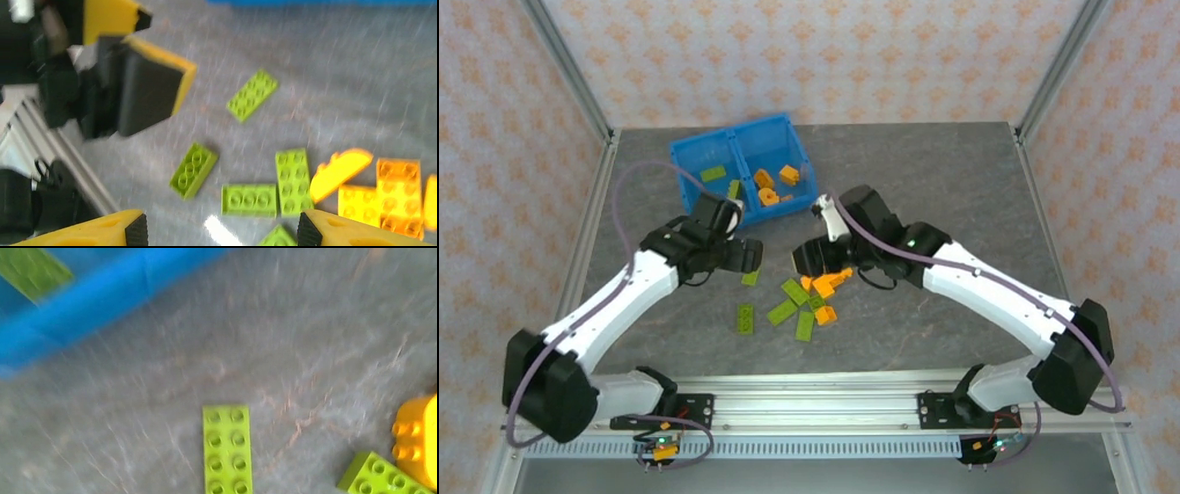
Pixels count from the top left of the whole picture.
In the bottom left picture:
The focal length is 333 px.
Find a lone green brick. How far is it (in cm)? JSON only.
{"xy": [228, 453], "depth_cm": 22.5}
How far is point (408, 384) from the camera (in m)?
0.24
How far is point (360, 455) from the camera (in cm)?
22.9
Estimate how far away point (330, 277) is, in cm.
25.3
